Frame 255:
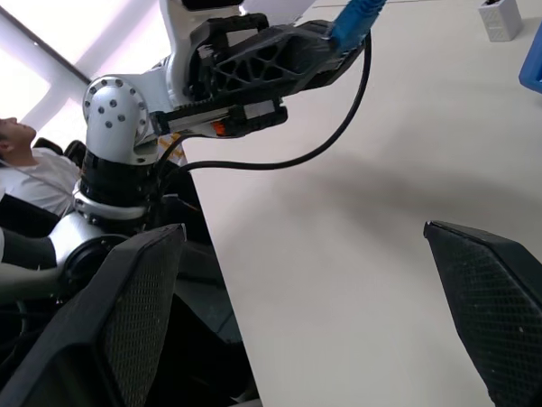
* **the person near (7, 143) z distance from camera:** 105cm
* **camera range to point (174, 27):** 19cm
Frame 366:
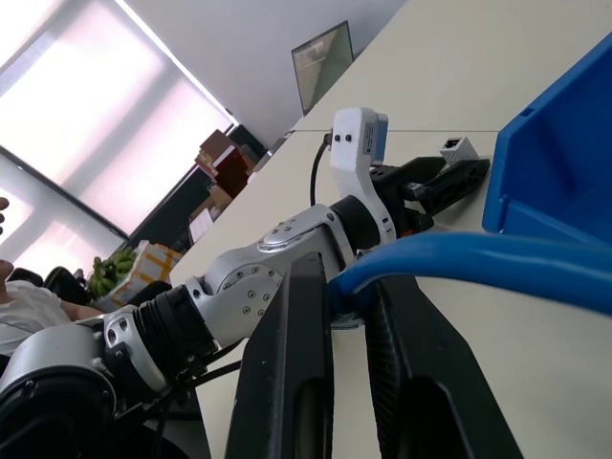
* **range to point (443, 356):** 6cm
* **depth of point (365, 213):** 27cm
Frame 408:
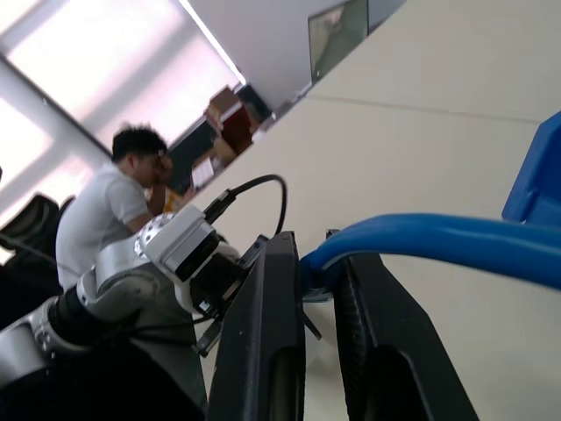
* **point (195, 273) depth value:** 25cm
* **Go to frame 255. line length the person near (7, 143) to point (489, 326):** 130cm
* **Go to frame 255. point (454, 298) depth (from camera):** 9cm
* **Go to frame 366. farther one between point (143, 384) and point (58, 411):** point (143, 384)
